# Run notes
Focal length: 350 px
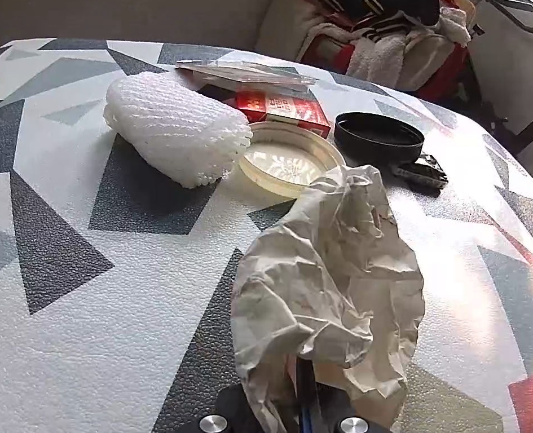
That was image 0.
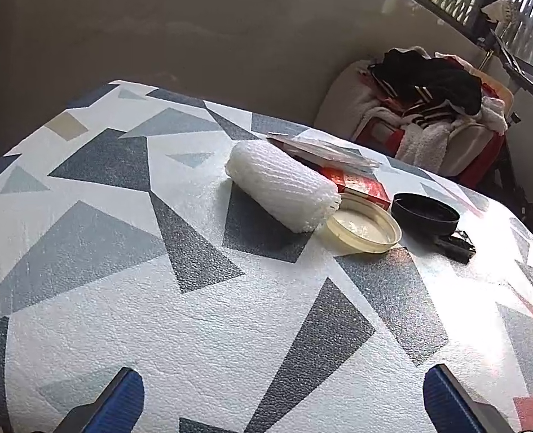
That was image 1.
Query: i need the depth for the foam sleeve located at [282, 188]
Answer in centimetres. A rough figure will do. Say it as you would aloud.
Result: Thirty-one centimetres
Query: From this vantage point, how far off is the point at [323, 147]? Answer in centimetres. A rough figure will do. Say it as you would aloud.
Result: Fifty-four centimetres
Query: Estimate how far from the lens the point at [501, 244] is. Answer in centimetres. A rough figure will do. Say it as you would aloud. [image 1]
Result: Forty-nine centimetres
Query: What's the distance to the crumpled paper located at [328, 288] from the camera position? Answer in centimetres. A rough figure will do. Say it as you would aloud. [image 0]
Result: Ten centimetres
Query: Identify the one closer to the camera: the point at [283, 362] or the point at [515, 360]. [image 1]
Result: The point at [283, 362]
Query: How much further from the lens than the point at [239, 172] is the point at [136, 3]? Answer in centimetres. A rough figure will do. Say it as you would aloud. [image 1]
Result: Fifty-three centimetres
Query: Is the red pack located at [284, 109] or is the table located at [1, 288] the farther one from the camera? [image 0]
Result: The red pack
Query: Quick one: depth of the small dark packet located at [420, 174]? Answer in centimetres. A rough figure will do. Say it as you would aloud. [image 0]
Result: Thirty-two centimetres
